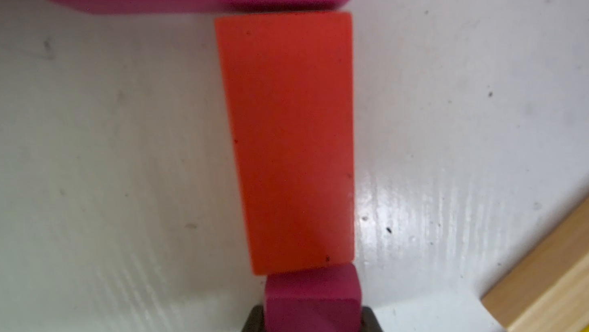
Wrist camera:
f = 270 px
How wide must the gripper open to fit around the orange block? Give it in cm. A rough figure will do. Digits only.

3

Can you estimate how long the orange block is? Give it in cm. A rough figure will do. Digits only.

6

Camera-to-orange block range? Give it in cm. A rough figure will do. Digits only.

6

